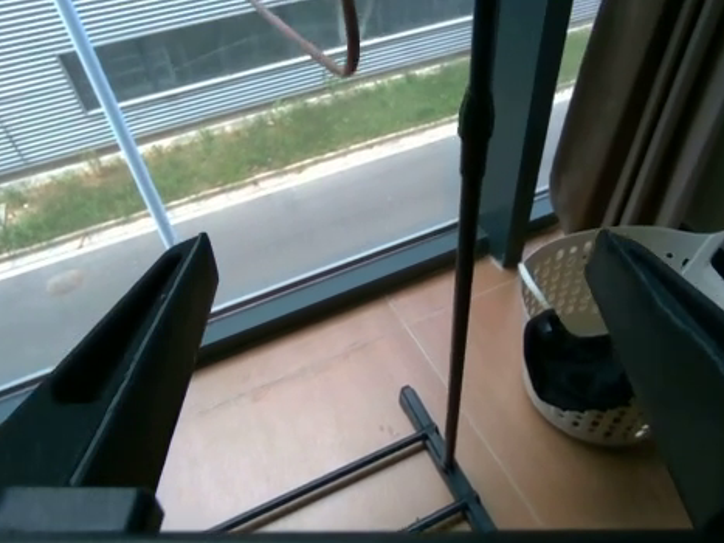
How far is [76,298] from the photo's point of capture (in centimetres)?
113.8

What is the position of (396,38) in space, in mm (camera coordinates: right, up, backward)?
(78, 537, -1167)

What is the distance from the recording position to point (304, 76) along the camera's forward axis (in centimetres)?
113.2

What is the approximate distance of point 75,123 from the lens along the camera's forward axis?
0.99m

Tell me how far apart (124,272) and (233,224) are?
0.874ft

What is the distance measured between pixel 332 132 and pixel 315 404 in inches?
25.06

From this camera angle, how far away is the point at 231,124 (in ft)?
3.69

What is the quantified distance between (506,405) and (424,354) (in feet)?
0.65

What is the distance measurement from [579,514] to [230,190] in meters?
0.97

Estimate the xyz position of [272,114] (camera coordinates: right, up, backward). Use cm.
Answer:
(-20.4, 35.5, -115.1)

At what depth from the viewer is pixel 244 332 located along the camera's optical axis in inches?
46.03

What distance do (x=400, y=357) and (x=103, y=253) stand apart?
0.69 metres

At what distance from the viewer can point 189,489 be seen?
928mm

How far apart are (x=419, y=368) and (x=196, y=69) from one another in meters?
0.78

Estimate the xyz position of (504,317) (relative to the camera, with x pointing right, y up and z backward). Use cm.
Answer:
(33.4, -10.8, -119.4)

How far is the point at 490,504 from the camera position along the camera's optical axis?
88.2 cm

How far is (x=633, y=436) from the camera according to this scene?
90.8cm

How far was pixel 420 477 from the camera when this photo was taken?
3.020ft
